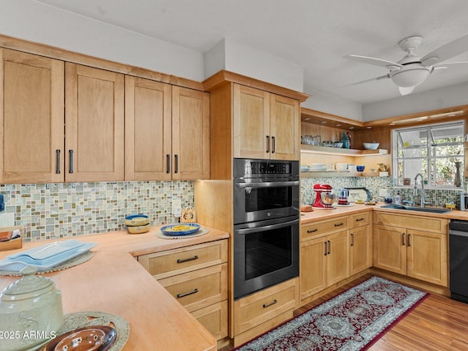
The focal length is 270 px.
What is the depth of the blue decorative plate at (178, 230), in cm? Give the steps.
Opposite edges: (160, 230), (200, 228)
Physical span ≈ 33.1 cm
Span in the image = √((200 - 160)² + (230 - 228)²) = 40 px
Depth = focal length · physical span / span in the image = 270 · 33.1 / 40 = 223.4 cm
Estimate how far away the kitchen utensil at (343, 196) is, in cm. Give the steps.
Opposite edges: (343, 188), (343, 205)
Physical span ≈ 25.1 cm
Span in the image = 205 - 188 = 17 px
Depth = focal length · physical span / span in the image = 270 · 25.1 / 17 = 398.6 cm
